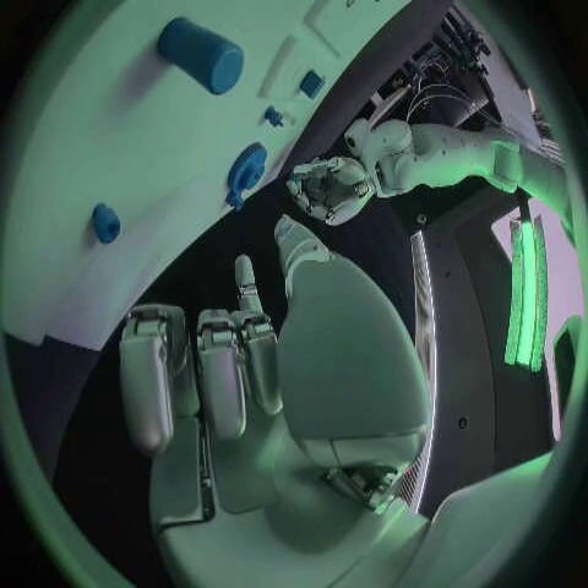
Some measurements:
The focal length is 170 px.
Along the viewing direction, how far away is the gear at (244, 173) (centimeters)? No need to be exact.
Roughly 18 cm.
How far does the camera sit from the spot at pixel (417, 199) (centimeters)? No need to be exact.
Roughly 186 cm.
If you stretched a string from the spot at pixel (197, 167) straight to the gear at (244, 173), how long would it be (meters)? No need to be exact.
Roughly 0.07 m.
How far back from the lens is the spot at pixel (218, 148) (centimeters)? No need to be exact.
Roughly 12 cm.
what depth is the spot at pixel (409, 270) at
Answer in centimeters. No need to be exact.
Roughly 171 cm.
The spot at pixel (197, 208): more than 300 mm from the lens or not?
No.
